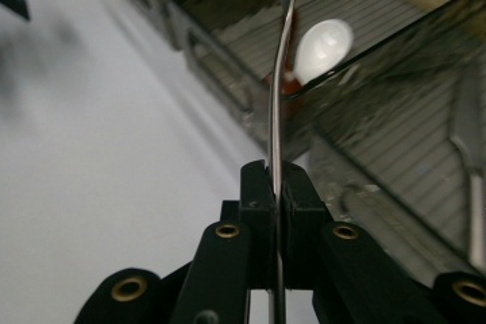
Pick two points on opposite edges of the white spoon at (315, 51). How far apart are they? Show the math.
Actual size ≈ 6.0 cm
Edge pixels: (294, 65), (349, 29)
Size in pixels = √((349 − 294)² + (65 − 29)²) = 66 px
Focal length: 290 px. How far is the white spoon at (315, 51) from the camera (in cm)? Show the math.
Distance = focal length × actual size ÷ size in pixels = 290 × 6.0 ÷ 66 = 26.4 cm
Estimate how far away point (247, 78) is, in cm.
18.0
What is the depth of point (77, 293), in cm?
18.9
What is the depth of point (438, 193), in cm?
20.3
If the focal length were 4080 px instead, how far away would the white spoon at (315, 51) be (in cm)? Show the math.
Distance = focal length × actual size ÷ size in pixels = 4080 × 6.0 ÷ 66 = 370.9 cm
